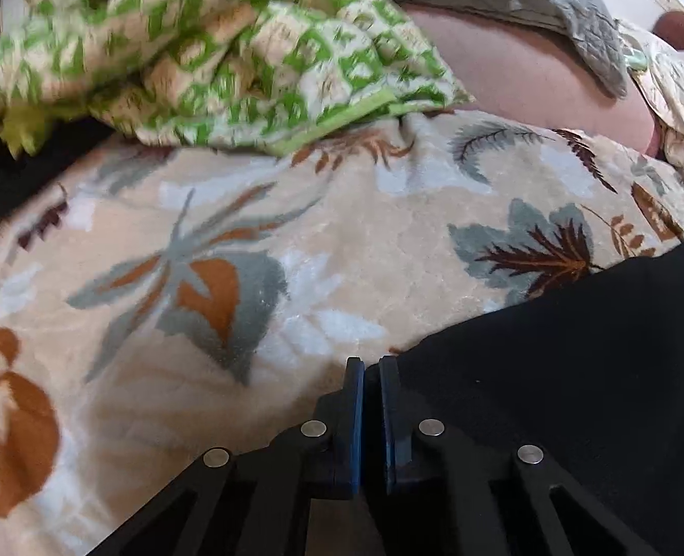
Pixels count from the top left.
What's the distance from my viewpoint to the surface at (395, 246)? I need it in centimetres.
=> 17.3 cm
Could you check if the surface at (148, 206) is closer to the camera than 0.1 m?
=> no
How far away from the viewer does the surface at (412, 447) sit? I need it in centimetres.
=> 6.8 cm
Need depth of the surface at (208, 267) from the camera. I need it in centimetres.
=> 15.0 cm
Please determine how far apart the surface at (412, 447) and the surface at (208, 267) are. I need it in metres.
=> 0.126 m
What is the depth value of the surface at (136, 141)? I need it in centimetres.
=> 23.2 cm
